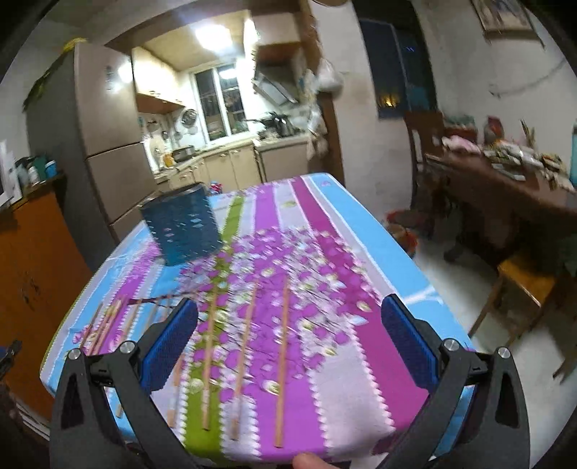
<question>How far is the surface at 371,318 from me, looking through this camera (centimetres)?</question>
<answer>24.2 centimetres</answer>
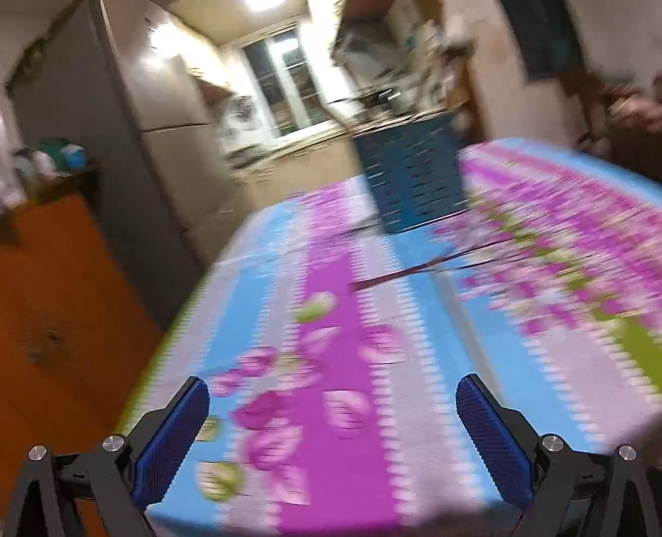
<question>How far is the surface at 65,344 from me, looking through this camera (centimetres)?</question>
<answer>53.7 centimetres</answer>
